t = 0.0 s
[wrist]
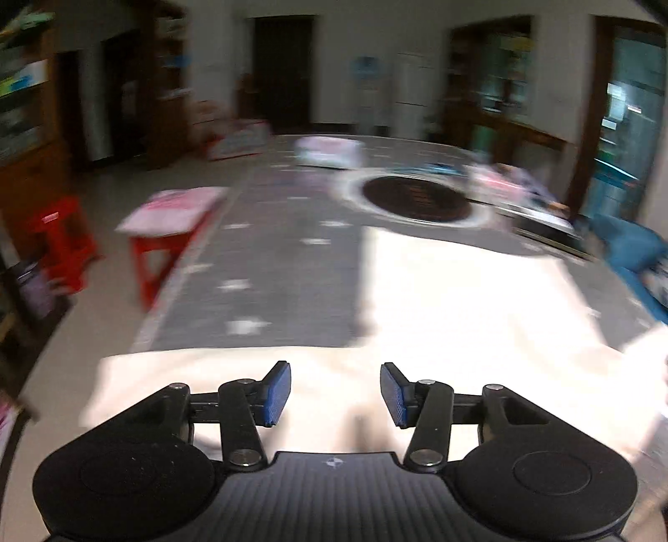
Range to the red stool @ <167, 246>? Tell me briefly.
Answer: Estimated at 851 mm.
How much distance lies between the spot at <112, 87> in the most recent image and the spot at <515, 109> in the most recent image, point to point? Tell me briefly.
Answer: roughly 4932 mm
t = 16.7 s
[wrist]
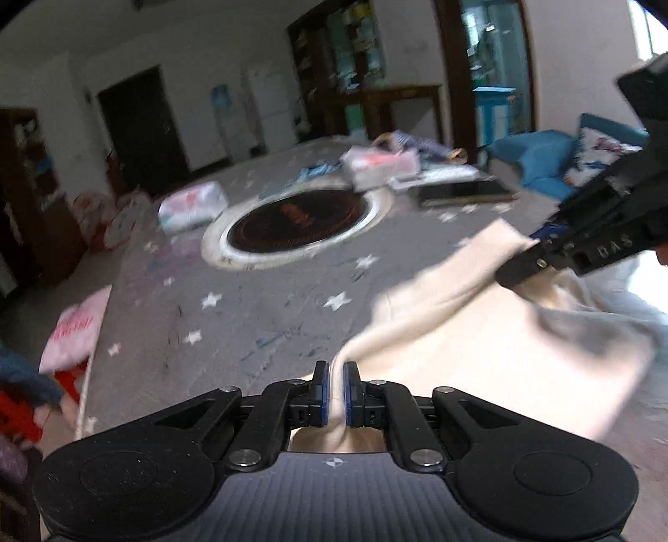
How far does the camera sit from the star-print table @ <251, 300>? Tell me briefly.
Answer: 319 mm, roughly.
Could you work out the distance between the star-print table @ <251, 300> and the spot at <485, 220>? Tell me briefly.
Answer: Approximately 306 mm.
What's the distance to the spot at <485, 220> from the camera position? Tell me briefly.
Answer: About 364 mm from the camera.
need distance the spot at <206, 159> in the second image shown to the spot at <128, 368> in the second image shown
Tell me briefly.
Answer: Looks like 4726 mm.
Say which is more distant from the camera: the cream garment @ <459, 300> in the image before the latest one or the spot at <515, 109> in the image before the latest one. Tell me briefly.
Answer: Looks like the spot at <515, 109> in the image before the latest one.
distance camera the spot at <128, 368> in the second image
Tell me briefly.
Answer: It's about 267 mm away.
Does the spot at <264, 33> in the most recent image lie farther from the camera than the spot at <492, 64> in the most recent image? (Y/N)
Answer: Y
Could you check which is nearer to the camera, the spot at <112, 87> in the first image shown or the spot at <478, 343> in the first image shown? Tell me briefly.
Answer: The closer one is the spot at <478, 343> in the first image shown.
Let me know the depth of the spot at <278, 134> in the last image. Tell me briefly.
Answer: Around 4061 mm.
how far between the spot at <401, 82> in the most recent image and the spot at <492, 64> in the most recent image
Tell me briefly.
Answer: ~1540 mm
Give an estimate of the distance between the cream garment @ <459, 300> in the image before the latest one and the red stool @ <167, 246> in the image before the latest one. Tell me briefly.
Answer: Around 864 mm.
